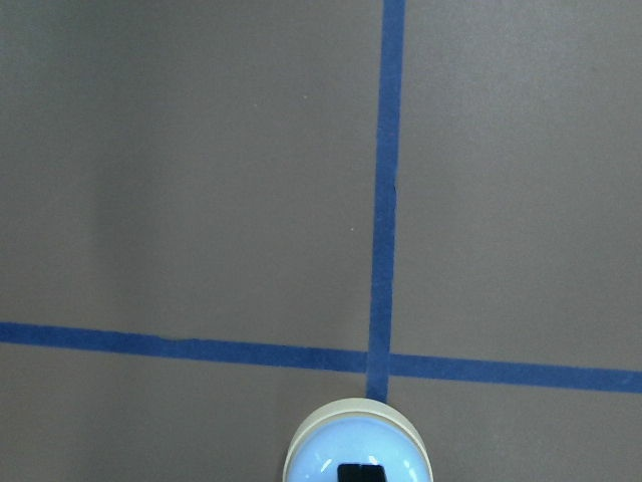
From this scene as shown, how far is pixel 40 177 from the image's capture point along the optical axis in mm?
219

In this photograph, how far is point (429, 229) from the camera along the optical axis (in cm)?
20.9

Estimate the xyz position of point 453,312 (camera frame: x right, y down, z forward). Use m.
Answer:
(0.060, 0.033, 0.208)

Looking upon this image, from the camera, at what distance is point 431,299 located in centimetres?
20.9

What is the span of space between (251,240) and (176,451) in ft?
0.342

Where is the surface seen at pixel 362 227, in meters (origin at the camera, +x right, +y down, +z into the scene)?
(0.019, -0.005, 0.211)

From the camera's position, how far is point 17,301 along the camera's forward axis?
21.9 centimetres

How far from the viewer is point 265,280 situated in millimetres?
213

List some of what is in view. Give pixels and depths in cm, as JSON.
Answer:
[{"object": "bell", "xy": [321, 453], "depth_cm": 18.3}]

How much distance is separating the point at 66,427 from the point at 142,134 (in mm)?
143

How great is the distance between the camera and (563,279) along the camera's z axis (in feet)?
0.676

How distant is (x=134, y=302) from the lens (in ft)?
0.710

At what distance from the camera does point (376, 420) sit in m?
0.190

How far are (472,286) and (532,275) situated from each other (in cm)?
2.7

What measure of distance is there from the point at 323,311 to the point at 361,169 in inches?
2.65
